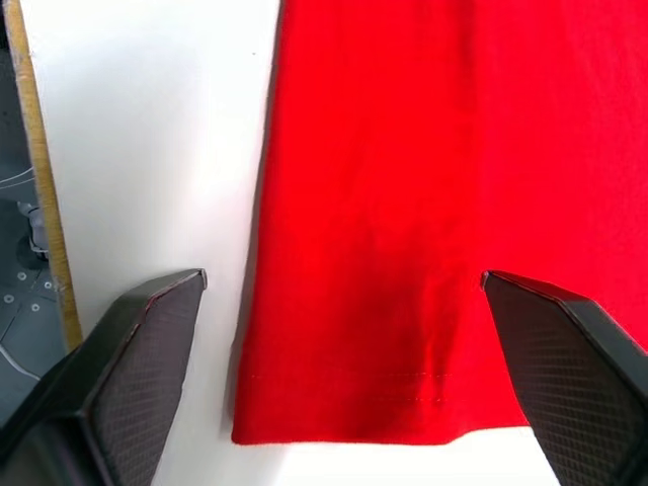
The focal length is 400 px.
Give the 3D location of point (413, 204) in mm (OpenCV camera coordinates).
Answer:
(26, -10, 114)

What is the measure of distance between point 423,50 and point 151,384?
0.12 meters

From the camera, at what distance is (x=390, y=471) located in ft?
0.36

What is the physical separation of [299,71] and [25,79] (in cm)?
6.4

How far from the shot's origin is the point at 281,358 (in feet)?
0.31

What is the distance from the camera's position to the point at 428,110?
121mm

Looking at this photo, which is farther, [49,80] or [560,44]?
[560,44]

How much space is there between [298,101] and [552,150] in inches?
3.51

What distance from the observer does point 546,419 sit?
0.247 feet

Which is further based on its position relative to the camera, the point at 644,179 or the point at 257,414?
the point at 644,179

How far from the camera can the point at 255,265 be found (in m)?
0.10

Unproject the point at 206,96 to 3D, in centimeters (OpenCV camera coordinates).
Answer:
(-3.2, -3.9, 10.6)

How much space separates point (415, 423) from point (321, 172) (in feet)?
0.23

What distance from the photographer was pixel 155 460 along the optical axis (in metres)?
0.08

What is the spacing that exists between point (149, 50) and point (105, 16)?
0.037 ft

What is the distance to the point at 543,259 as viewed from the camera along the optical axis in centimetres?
12.5

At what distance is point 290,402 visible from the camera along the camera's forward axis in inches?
3.76

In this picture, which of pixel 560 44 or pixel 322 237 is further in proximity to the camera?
pixel 560 44

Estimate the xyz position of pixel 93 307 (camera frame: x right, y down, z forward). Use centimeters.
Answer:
(-5.2, 1.5, 8.8)

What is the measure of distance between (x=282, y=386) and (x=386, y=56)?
0.10m

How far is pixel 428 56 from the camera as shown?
4.83 inches
